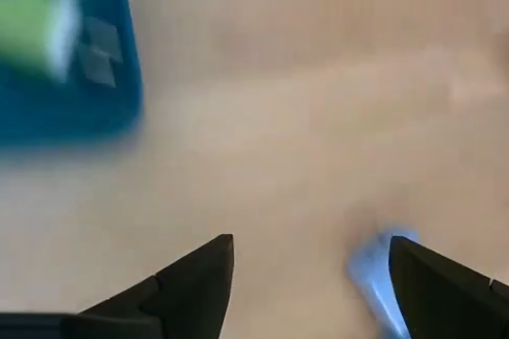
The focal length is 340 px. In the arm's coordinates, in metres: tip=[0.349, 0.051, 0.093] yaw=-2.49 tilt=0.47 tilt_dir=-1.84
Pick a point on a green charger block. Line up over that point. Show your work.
Green charger block: at (24, 31)
Spot straight below the gripper: (233, 212)
Offset right in the image ≈ -0.096 m
Offset up in the image ≈ 0.087 m
Image right, in the arm's axes = (cos(yaw), sin(yaw)) = (cos(-2.49), sin(-2.49)) = (-0.795, -0.606)
Image up, in the arm's axes = (-sin(yaw), cos(yaw)) = (0.606, -0.795)
Move = offset right * image right + offset up * image up = -0.096 * (-0.795, -0.606) + 0.087 * (0.606, -0.795) = (0.129, -0.011) m
Target = tip + move = (0.349, 0.051) + (0.129, -0.011) = (0.478, 0.040) m
Distance to move = sqrt(0.129^2 + (-0.011)^2) = 0.129 m
Already lined up (within 0.02 m)? 0.129 >= 0.02, so no
